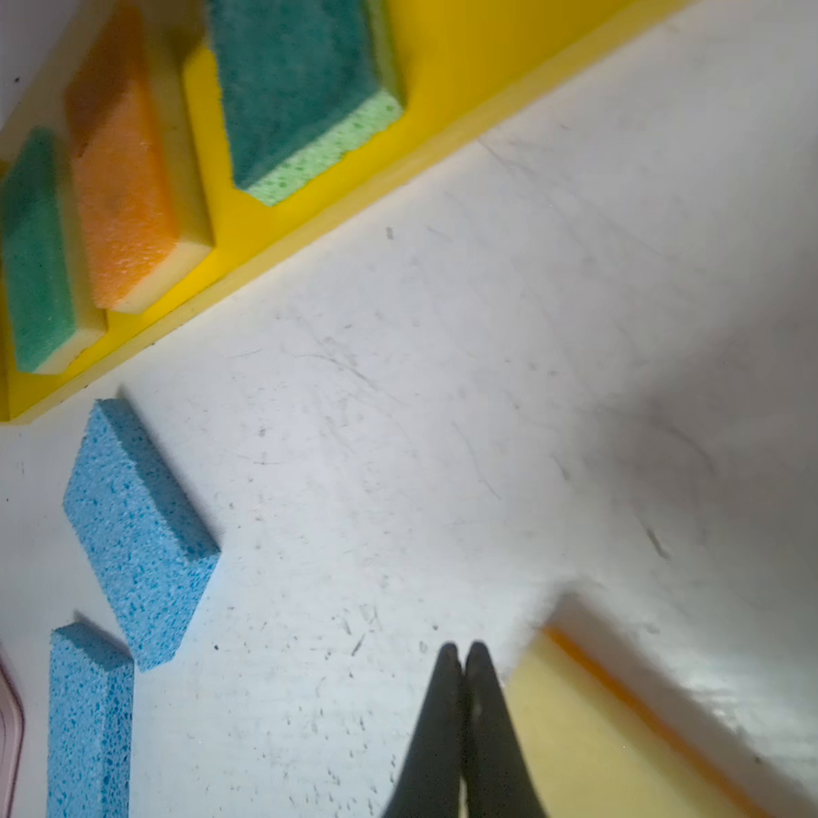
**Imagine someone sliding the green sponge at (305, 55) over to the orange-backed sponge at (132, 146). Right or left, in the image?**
Left.

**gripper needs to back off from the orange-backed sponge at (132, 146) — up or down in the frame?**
Down.

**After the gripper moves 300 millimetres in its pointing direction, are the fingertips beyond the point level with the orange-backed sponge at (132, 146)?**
Yep.

